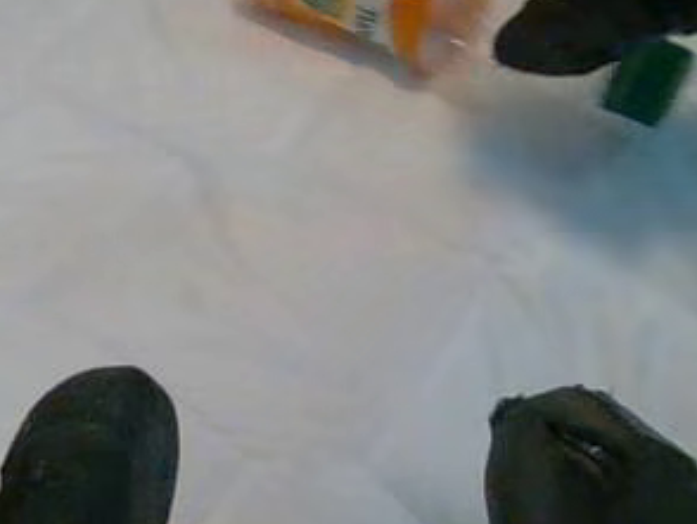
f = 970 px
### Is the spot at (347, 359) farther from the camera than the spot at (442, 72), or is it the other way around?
The spot at (442, 72).

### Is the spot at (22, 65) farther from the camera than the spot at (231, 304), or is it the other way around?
The spot at (22, 65).

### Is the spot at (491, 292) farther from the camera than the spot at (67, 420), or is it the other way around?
The spot at (491, 292).

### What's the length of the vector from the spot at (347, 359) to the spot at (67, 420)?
25.1 cm.

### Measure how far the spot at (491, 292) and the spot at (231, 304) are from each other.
9.1 cm.

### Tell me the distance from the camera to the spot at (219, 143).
38.3 cm.

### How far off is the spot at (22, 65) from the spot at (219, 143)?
10.3 cm.

